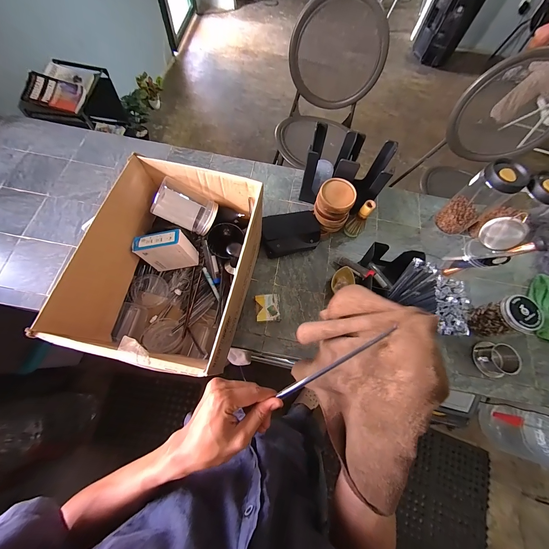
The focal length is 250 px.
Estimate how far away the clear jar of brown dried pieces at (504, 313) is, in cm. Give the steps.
Edge pixels: (467, 321), (542, 316)
Physical span: about 19.8 cm
Span in pixels = sqrt((542 - 467)^2 + (321 - 316)^2) = 75 px
Depth = focal length * physical span / span in pixels = 250 * 19.8 / 75 = 66.0 cm
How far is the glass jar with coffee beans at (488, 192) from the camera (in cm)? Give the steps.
Edge pixels: (437, 228), (521, 165)
Physical span: about 31.1 cm
Span in pixels = sqrt((521 - 437)^2 + (228 - 165)^2) = 105 px
Depth = focal length * physical span / span in pixels = 250 * 31.1 / 105 = 74.0 cm
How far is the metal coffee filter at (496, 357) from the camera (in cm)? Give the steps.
Edge pixels: (472, 360), (521, 360)
Physical span: about 12.9 cm
Span in pixels = 521 - 472 = 49 px
Depth = focal length * physical span / span in pixels = 250 * 12.9 / 49 = 65.8 cm
